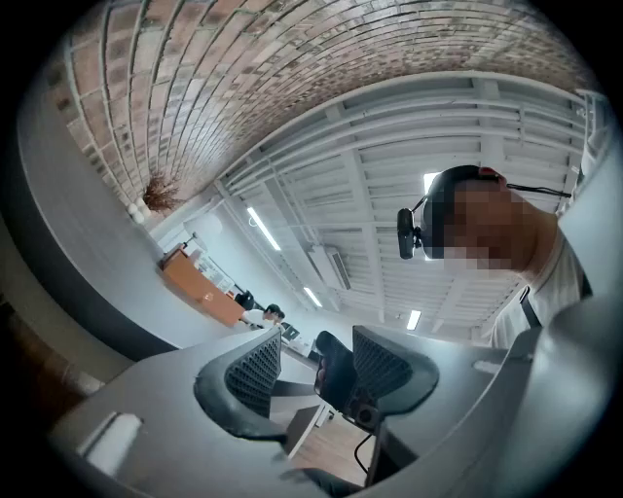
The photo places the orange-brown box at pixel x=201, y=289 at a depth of 0.9 ft.
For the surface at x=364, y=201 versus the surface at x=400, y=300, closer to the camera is the surface at x=364, y=201.
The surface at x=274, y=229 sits 11.9 ft from the camera.
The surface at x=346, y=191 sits 7.0 ft from the camera.
